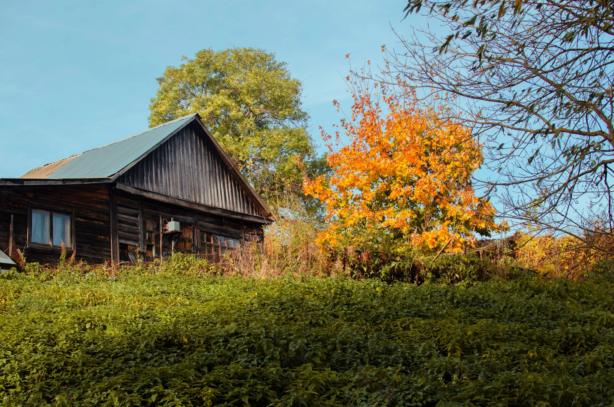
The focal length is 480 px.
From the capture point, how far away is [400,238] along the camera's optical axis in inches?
641

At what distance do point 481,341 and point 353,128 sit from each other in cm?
1093

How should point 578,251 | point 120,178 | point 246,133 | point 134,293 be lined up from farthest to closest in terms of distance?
point 246,133, point 120,178, point 134,293, point 578,251

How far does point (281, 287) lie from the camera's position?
35.8ft

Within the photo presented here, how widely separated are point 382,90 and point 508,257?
31.1 ft

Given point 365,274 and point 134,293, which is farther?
point 365,274

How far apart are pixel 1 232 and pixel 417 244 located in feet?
38.5

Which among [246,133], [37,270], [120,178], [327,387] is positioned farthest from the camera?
[246,133]

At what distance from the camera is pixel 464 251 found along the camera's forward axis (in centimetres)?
1109

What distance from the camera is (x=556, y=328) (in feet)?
30.2

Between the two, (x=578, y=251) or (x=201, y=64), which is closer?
(x=578, y=251)

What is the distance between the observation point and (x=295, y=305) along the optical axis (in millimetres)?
9273

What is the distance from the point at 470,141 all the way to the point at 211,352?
15.4 feet

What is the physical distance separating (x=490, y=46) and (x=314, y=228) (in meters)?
12.4

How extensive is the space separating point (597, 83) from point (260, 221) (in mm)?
15997

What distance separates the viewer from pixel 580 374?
22.4 ft

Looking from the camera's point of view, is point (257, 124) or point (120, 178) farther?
point (257, 124)

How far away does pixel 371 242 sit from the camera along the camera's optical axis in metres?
14.8

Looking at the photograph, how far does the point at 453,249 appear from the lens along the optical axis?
572 inches

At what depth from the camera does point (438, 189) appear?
10.9 metres

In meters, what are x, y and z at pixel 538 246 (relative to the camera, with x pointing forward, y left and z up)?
(16.28, -7.82, -1.45)

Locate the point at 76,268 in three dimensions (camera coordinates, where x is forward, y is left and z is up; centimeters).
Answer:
(1338, 638, -180)

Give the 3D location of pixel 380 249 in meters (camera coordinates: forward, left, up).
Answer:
(14.61, -2.24, -1.38)
